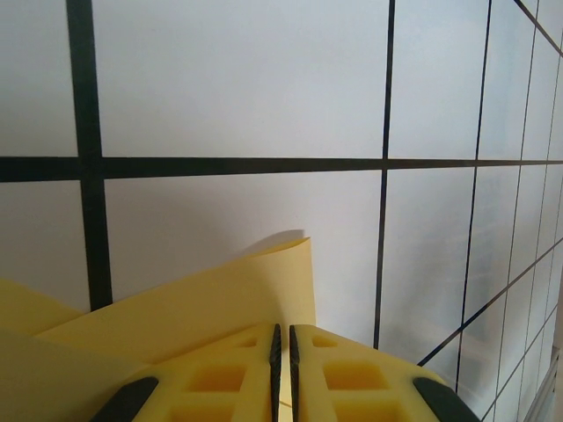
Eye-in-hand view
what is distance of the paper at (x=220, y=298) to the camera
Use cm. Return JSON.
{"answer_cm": 8.4}

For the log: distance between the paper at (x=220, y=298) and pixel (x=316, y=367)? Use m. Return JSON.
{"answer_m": 0.029}

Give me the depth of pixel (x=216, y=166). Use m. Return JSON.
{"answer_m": 0.080}

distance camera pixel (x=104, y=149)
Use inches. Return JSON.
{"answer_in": 2.5}

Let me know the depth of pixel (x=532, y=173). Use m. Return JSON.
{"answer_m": 0.298}

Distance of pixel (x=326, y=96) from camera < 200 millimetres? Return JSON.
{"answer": true}

